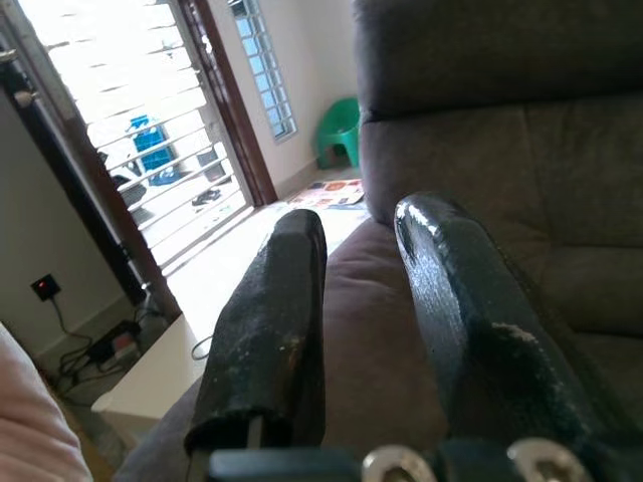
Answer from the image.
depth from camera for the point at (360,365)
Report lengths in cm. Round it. 46
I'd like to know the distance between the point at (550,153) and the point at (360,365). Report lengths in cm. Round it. 37
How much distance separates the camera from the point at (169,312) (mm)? 1092
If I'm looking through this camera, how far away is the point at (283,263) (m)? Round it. 0.07
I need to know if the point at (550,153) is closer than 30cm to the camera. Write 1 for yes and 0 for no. 0
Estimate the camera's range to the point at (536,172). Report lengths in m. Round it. 0.54
